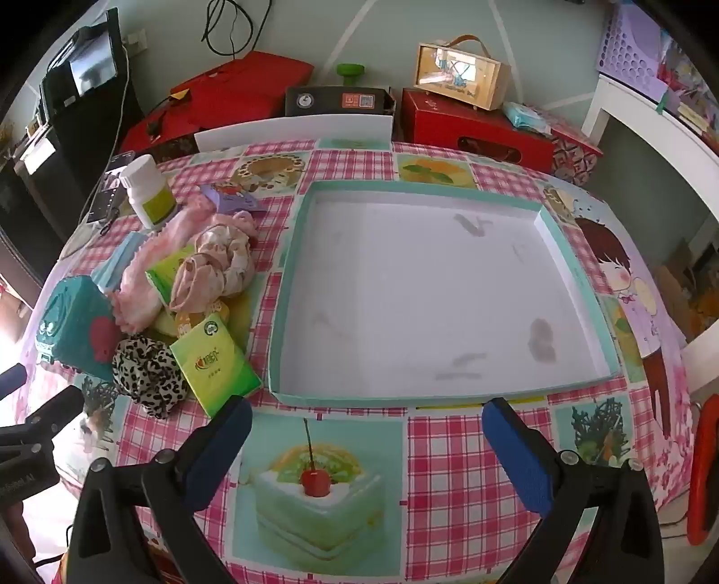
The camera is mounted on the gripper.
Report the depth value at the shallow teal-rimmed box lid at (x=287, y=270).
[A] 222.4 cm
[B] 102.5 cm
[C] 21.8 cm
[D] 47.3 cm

[C] 21.8 cm

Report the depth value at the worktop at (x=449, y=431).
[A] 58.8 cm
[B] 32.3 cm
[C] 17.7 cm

[C] 17.7 cm

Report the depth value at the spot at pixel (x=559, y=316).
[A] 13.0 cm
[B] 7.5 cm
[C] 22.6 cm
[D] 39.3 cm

[C] 22.6 cm

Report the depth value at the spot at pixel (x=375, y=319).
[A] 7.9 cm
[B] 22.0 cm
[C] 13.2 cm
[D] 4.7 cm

[B] 22.0 cm

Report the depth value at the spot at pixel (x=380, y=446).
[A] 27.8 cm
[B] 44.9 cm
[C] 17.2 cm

[C] 17.2 cm

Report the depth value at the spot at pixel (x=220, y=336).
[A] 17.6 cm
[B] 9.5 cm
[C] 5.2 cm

[A] 17.6 cm

